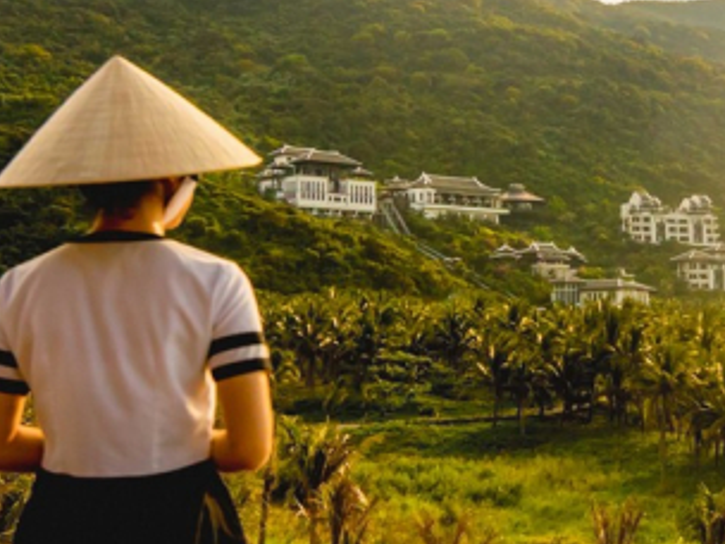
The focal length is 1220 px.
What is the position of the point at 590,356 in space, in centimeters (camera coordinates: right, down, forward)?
(767, 288, 4069)

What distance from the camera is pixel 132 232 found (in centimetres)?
247

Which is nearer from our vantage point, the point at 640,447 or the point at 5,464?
the point at 5,464

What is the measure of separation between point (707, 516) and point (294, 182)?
6099cm

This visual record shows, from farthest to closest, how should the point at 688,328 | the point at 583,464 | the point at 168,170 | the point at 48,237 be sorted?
1. the point at 48,237
2. the point at 688,328
3. the point at 583,464
4. the point at 168,170

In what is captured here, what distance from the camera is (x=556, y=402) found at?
4349 centimetres

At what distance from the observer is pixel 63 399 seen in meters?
2.42

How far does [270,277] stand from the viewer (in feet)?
190

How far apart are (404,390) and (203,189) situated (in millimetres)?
22719

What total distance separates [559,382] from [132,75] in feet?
129

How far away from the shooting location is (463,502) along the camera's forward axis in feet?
101

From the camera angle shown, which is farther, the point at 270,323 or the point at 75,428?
the point at 270,323

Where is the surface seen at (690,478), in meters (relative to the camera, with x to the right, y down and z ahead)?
(9.39, 5.96, 34.34)

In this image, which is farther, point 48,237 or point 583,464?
point 48,237

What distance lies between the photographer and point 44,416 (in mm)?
2449

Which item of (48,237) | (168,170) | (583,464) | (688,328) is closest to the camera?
(168,170)

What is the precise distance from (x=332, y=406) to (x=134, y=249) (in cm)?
4319

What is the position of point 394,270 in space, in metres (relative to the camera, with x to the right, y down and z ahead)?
(1.76, -0.06, 62.98)

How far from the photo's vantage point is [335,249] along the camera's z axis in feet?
204

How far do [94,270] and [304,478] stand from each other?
1718 centimetres

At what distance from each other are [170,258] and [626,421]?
137 feet

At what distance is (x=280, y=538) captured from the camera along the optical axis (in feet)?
86.4

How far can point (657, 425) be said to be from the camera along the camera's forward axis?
4032cm
